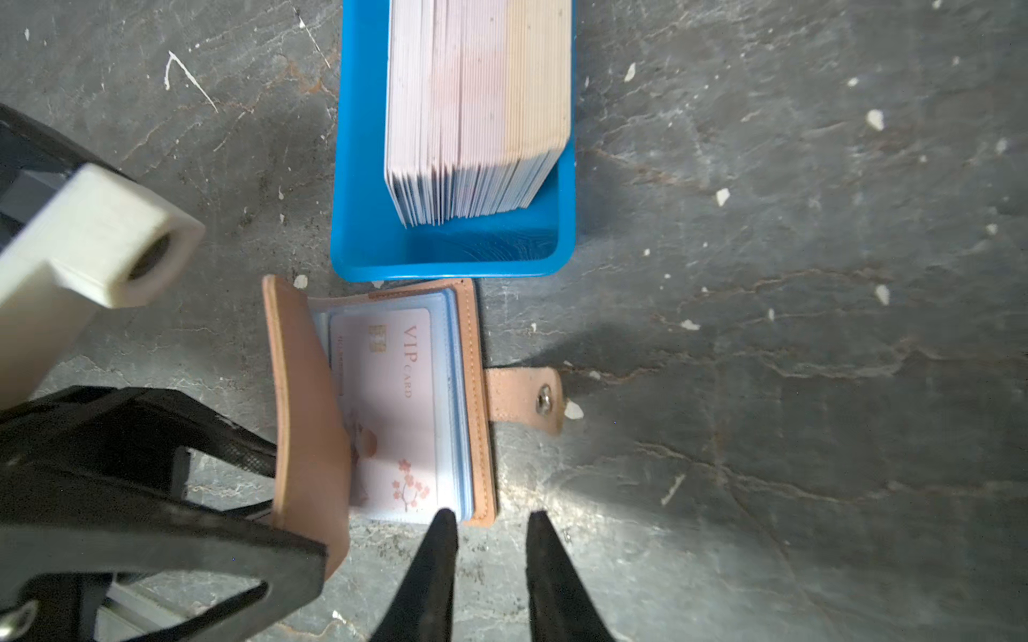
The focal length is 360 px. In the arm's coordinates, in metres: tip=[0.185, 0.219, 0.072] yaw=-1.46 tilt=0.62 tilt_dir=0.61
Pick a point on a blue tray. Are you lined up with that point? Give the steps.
Blue tray: at (522, 242)
Going straight down, the gripper lands at: (546, 458)
Offset right in the image ≈ -0.009 m
Offset up in the image ≈ 0.089 m
Image right, in the arm's axes = (cos(yaw), sin(yaw)) = (cos(-1.46), sin(-1.46)) = (0.111, -0.994)
Image up, in the arm's axes = (-sin(yaw), cos(yaw)) = (0.994, 0.111)
Move = offset right · image right + offset up · image up = -0.009 · (0.111, -0.994) + 0.089 · (0.994, 0.111) = (0.087, 0.019) m
Target = tip + move = (0.185, 0.219) + (0.087, 0.019) = (0.272, 0.238) m
Distance to move = √(0.087² + 0.019²) = 0.089 m
Lined up (within 0.02 m)? 0.089 ≥ 0.02, so no
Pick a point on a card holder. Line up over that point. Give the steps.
Card holder: at (519, 395)
Going straight down, the gripper lands at: (546, 458)
Offset right in the image ≈ -0.011 m
Offset up in the image ≈ 0.024 m
Image right, in the arm's axes = (cos(yaw), sin(yaw)) = (cos(-1.46), sin(-1.46)) = (0.111, -0.994)
Image up, in the arm's axes = (-sin(yaw), cos(yaw)) = (0.994, 0.111)
Move = offset right · image right + offset up · image up = -0.011 · (0.111, -0.994) + 0.024 · (0.994, 0.111) = (0.023, 0.014) m
Target = tip + move = (0.185, 0.219) + (0.023, 0.014) = (0.208, 0.233) m
Distance to move = √(0.023² + 0.014²) = 0.027 m
Lined up before the move (within 0.02 m)? 0.027 ≥ 0.02, so no
